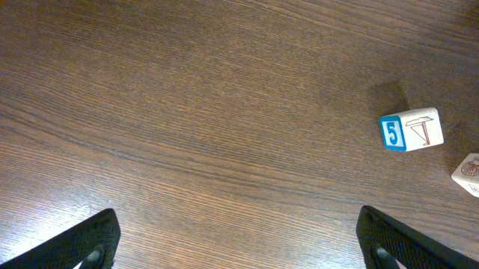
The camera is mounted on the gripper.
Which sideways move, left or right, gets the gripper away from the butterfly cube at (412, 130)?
left
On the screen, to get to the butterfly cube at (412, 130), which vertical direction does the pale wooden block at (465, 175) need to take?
up
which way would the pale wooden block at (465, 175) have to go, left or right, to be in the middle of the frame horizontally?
left
